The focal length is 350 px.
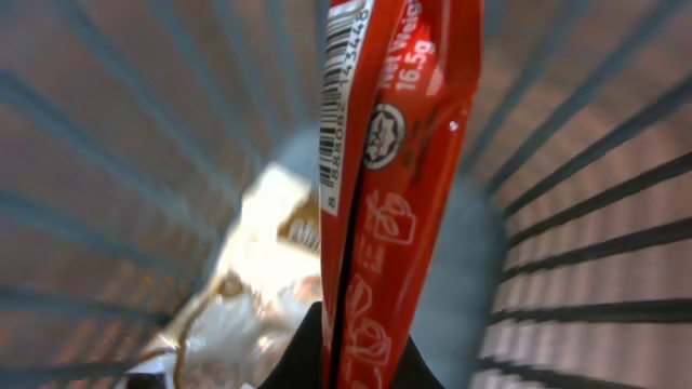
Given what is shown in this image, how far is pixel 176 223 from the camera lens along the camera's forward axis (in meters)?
0.246

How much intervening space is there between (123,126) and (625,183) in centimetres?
26.8

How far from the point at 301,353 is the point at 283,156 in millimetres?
298

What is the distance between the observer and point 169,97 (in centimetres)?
19.8

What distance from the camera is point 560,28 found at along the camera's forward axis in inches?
7.03

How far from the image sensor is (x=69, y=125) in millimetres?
154

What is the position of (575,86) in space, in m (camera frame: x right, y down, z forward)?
(0.130, -0.062, 0.199)

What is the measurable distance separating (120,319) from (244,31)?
20.1cm

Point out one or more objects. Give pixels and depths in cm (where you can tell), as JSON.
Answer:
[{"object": "barcode", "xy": [340, 97]}, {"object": "grey basket", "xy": [583, 216], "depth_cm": 21.6}, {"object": "shiny pale wrapper", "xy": [248, 292], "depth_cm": 28.6}, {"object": "red packet", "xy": [401, 162], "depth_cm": 5.7}]

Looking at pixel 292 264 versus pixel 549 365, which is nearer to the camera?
pixel 549 365

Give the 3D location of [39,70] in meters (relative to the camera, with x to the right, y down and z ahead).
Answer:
(-0.120, -0.049, 0.135)

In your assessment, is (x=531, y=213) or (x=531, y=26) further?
(x=531, y=213)

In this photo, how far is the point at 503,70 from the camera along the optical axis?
0.216m

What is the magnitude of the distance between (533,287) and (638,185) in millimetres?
94

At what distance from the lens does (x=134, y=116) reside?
0.598 feet

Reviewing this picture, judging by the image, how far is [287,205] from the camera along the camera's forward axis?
12.89 inches

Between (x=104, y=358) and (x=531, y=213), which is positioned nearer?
(x=104, y=358)

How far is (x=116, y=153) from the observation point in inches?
7.13
